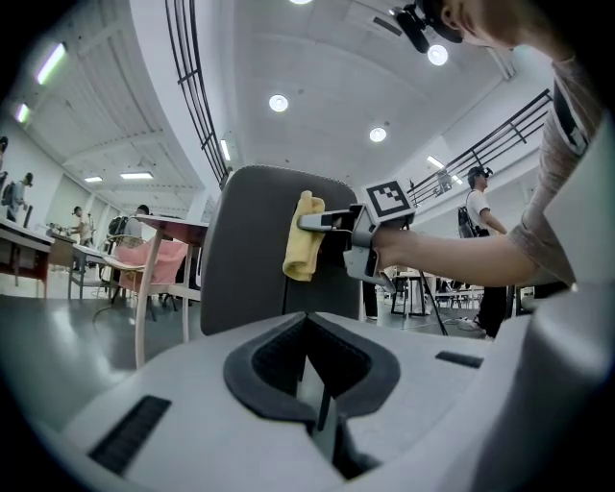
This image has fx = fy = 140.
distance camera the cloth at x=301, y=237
Estimated at 0.26 m.

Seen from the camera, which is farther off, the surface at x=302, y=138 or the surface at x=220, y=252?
Farther: the surface at x=302, y=138

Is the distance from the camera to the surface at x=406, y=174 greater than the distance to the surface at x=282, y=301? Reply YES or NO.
YES

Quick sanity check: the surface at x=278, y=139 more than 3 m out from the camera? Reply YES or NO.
YES

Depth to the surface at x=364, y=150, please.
About 5.28 m from the camera.

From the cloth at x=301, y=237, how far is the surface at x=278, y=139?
Close to 6.82 m.

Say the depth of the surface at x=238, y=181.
The camera is 0.28 m from the surface at x=238, y=181.

